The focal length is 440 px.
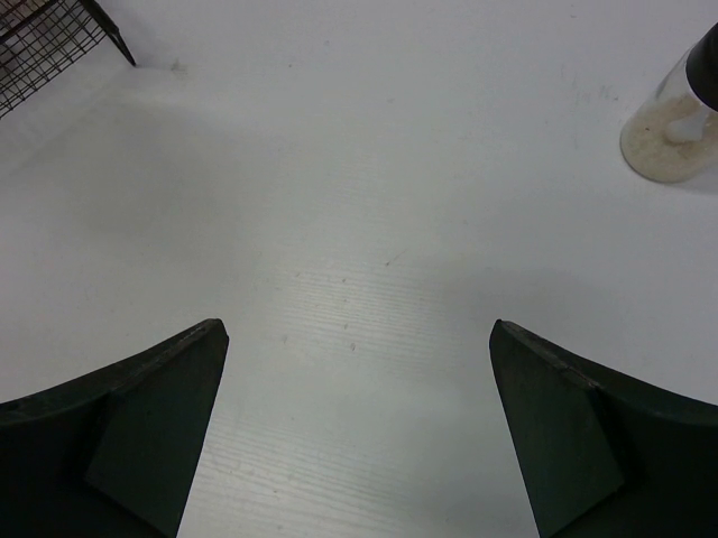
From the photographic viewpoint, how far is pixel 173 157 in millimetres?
383

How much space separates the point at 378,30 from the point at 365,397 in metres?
0.311

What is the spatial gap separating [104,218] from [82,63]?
0.546 ft

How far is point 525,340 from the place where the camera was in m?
0.119

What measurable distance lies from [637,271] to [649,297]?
1.9 centimetres

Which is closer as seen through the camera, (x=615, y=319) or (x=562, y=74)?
(x=615, y=319)

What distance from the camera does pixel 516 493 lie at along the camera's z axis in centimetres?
29.1

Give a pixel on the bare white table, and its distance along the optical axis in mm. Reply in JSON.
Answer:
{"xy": [359, 168], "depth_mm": 359}

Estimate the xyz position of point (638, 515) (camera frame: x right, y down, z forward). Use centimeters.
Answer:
(4.5, 4.0, 7.0)

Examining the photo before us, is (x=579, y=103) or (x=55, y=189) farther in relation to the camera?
(x=55, y=189)

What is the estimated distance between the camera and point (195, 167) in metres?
0.378

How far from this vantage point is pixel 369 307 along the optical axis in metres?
0.332

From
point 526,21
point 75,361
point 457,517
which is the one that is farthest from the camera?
point 526,21

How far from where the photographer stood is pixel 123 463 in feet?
0.284

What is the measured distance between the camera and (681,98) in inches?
10.36

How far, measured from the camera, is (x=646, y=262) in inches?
12.41

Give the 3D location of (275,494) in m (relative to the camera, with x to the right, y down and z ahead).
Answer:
(-0.056, 0.160, 0.308)

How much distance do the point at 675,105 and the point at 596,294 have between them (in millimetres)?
130
